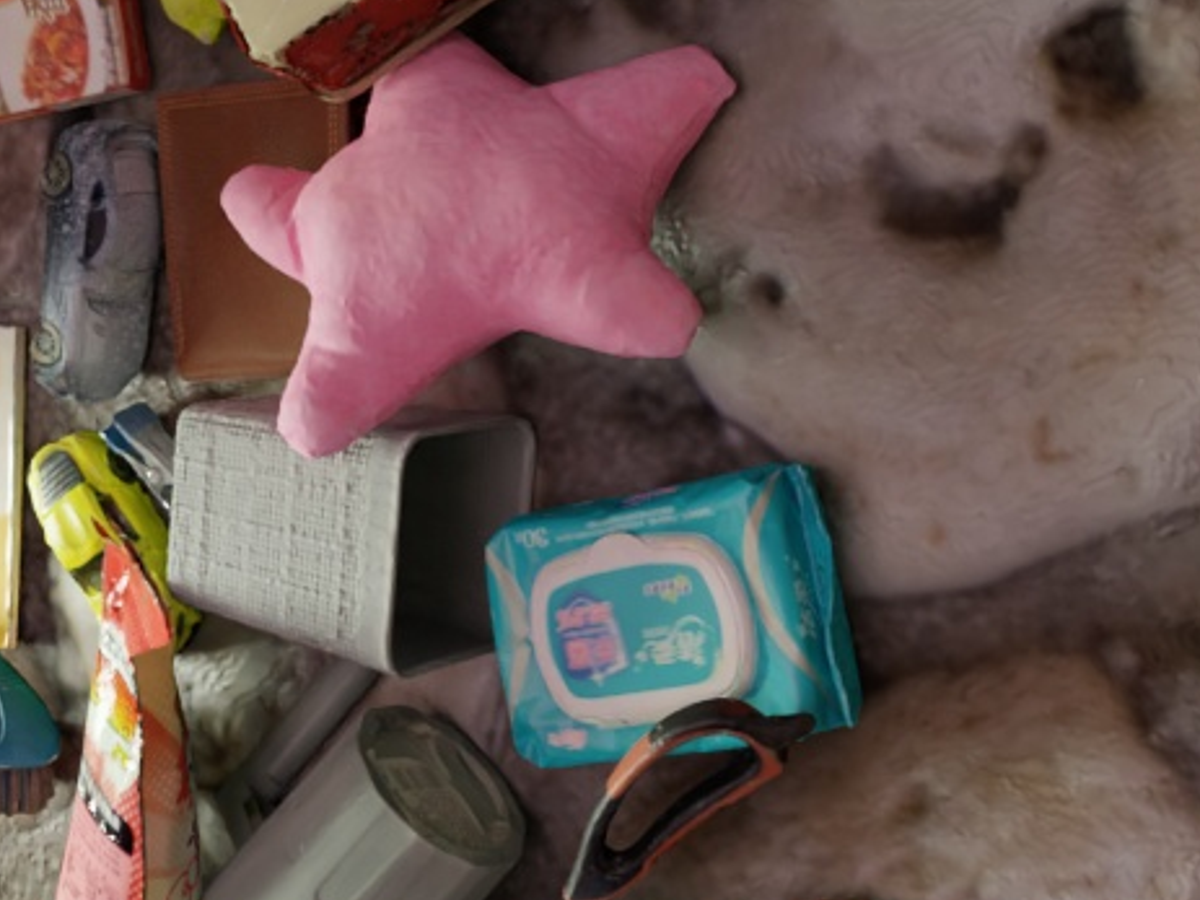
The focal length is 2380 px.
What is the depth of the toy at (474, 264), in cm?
86.5
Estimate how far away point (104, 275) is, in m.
0.972
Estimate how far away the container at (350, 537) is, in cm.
90.6
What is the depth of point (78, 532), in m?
0.992
